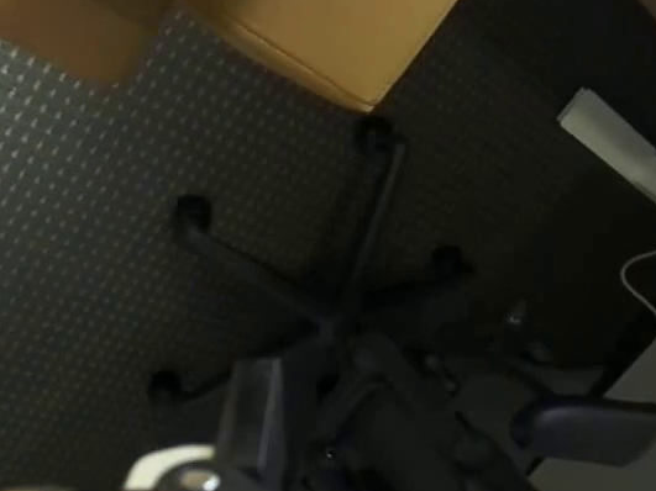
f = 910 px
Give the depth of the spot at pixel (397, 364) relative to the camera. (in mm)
1388 millimetres
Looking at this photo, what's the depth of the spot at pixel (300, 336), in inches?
66.8 inches
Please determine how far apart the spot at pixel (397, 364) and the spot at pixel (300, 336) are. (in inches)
13.7 inches
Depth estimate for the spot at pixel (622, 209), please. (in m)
2.033 metres
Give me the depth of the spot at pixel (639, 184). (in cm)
194.8 centimetres
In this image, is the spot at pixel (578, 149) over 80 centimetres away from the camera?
yes
